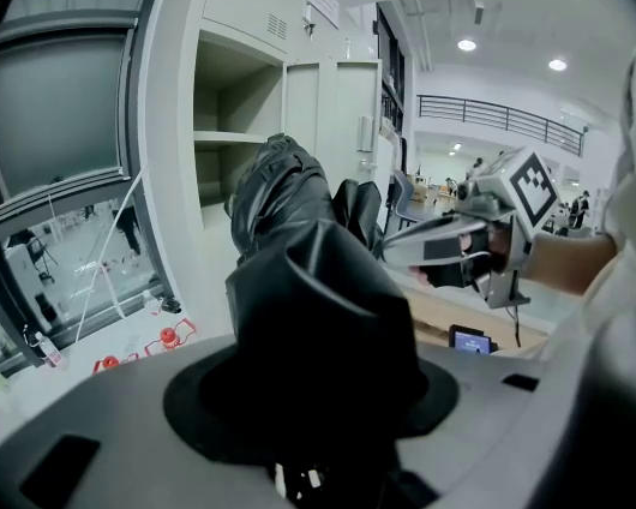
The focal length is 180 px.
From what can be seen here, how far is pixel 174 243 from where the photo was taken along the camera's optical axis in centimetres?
44.5

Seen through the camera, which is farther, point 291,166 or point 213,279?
point 213,279

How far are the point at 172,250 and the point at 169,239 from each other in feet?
0.155

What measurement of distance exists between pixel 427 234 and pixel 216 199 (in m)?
0.720

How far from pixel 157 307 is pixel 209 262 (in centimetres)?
63.2

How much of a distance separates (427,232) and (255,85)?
660 millimetres

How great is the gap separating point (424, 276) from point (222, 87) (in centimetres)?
87.2

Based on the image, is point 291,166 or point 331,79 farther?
point 331,79

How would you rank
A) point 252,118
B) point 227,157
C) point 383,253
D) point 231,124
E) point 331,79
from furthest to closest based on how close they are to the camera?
point 227,157, point 231,124, point 252,118, point 331,79, point 383,253

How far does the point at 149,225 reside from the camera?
0.705 m

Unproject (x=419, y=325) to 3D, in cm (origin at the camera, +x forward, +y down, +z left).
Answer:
(119.2, 52.5, -73.4)

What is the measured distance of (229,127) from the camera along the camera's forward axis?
1.838 ft

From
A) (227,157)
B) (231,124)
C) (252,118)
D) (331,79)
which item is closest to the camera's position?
(331,79)

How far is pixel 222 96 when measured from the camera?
521 mm

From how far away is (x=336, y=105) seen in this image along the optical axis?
0.379 meters

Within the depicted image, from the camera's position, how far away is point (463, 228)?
14.6 centimetres

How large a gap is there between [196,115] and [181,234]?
21.16 inches

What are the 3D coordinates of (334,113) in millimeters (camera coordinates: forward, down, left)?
(387, -361, -45)

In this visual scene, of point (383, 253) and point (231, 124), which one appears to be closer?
point (383, 253)

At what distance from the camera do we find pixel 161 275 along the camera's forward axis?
84.3cm

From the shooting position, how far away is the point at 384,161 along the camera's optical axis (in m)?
1.116

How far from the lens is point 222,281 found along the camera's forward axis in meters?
0.426

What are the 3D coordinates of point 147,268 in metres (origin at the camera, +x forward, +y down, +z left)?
(0.943, 0.114, 1.148)
